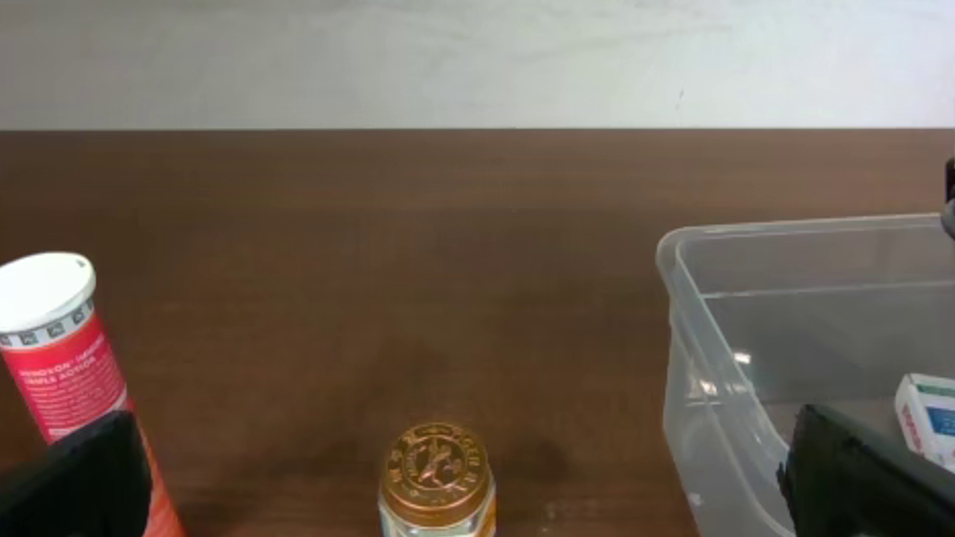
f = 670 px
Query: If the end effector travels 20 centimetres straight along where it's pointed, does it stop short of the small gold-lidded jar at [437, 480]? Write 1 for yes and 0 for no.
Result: 0
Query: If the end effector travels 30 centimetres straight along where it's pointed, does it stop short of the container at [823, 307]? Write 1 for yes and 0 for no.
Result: 0
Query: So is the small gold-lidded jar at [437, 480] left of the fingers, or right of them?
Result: Left.
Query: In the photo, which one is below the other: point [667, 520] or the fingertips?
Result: Point [667, 520].
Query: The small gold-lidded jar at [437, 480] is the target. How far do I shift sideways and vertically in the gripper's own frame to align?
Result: Left by 1.2 centimetres and down by 12.0 centimetres.
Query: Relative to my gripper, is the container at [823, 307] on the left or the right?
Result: Right.
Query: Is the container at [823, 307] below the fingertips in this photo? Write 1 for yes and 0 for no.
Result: 0.
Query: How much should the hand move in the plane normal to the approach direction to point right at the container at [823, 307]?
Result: Right by 16.6 centimetres and down by 10.7 centimetres.
